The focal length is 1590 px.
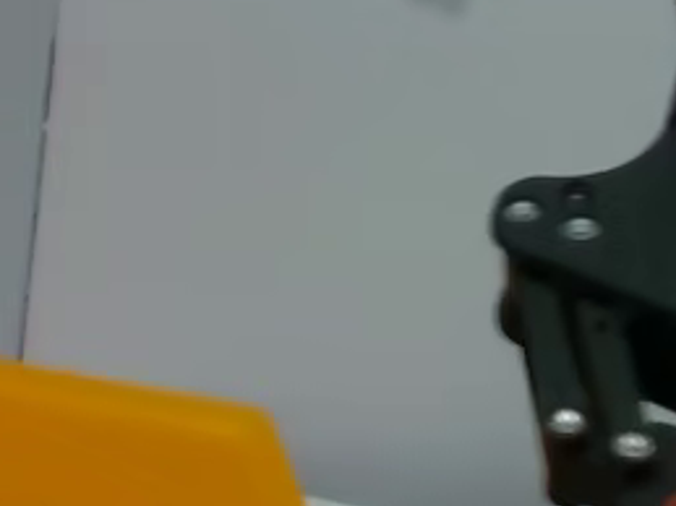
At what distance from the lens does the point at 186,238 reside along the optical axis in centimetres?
84.6

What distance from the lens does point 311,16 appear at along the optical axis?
81.9 cm

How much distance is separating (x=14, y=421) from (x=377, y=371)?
37.2 cm

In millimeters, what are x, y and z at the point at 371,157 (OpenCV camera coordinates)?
(18, -50, 826)

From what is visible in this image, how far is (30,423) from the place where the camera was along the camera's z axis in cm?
49.1

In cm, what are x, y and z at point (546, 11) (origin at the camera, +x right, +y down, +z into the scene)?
(10.6, -12.3, 80.3)

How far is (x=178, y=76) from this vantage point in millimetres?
833

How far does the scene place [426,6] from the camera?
2.659 ft

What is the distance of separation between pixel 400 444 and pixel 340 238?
115 mm

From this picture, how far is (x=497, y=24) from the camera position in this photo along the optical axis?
2.648ft

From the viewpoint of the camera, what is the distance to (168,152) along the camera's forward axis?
33.07 inches

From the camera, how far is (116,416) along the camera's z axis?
48.5cm

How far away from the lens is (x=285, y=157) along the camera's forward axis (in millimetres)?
832

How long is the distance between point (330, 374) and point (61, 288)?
153 mm

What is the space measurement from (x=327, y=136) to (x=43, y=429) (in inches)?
14.45

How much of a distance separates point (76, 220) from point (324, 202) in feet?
0.442

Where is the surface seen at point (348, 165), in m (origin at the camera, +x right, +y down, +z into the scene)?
(0.005, -0.046, 0.828)

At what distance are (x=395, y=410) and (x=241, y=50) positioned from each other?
0.680 ft
